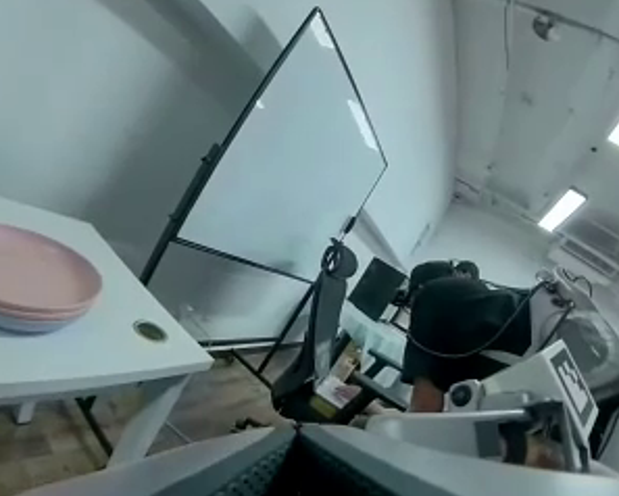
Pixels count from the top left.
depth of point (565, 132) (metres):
2.764
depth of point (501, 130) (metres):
3.421
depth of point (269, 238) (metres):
1.411
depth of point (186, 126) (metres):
1.137
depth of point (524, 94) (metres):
2.710
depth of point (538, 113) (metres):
2.809
